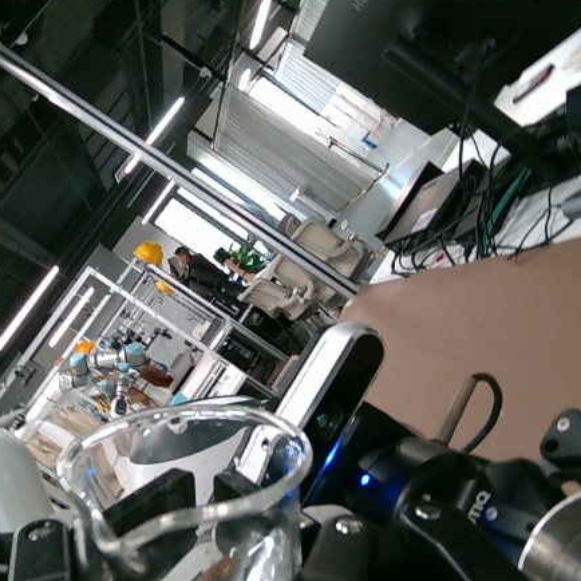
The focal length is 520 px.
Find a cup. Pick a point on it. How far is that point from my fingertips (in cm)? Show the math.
Where the fingertips would meet: at (208, 475), depth ≈ 16.4 cm
Cup: at (184, 491), depth ≈ 12.5 cm
Forward = object depth - fingertip depth = 12.5 - 16.4 = -3.9 cm
Right of the fingertips ≈ -0.3 cm
Down from the fingertips ≈ -1.0 cm
Distance = √(forward² + right² + down²) = √((-3.9)² + (-0.3)² + (-1.0)²) = 4.0 cm
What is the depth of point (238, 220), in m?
1.356
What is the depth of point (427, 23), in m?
0.782
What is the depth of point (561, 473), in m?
0.194
